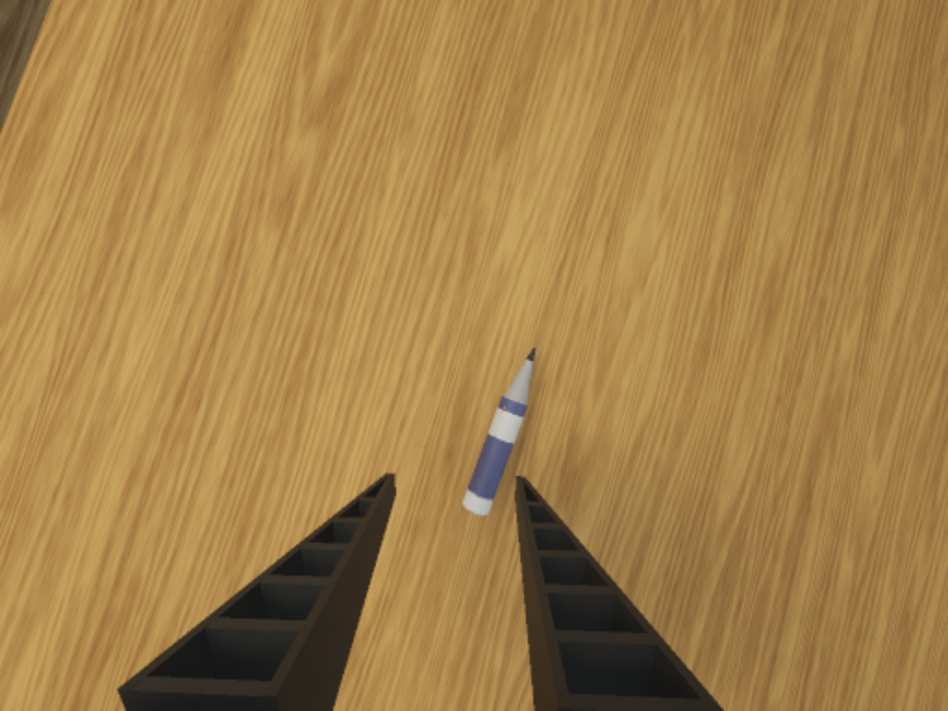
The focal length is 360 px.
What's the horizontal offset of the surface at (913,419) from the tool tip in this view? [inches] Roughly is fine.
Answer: right by 12 inches
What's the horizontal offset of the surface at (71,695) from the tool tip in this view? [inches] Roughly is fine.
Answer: left by 8 inches
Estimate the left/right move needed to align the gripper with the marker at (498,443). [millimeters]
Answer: right by 19 millimeters
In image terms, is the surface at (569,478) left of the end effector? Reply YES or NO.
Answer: NO
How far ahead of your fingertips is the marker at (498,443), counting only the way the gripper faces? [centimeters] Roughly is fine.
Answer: 6 centimeters
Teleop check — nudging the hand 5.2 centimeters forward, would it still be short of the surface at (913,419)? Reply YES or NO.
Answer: YES
